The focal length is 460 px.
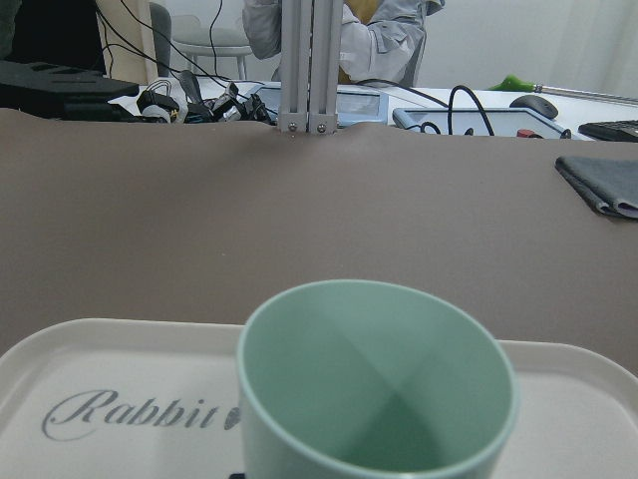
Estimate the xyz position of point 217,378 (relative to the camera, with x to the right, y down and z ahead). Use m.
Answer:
(-0.050, 0.067, 0.227)

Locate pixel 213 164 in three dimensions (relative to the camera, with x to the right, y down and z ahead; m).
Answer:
(-0.104, -0.077, 0.456)

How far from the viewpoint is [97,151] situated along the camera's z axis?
0.467m

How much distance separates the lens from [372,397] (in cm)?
16.6

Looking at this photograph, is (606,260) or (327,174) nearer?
(606,260)

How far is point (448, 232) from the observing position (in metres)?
0.366

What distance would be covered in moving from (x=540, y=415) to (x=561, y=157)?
36.0 centimetres

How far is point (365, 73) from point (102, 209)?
96.1 centimetres

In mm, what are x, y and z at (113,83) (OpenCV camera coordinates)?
(-281, -217, 631)

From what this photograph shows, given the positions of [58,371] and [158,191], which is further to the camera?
[158,191]

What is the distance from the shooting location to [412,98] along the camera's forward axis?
43.04 inches

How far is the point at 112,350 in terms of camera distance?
0.237 m

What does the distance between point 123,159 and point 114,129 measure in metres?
0.092

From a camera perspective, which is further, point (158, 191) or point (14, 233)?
point (158, 191)

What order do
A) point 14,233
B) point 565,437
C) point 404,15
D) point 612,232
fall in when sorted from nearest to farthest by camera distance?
1. point 565,437
2. point 14,233
3. point 612,232
4. point 404,15

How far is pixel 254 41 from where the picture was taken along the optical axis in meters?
1.398

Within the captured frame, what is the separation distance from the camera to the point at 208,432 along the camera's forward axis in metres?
0.202

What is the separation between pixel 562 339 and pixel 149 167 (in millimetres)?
371

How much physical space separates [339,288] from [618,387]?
0.558ft

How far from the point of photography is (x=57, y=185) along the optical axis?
40.0cm

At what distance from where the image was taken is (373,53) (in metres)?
1.170

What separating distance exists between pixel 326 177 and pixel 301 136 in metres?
0.107

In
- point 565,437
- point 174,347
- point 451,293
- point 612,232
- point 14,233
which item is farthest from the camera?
point 612,232
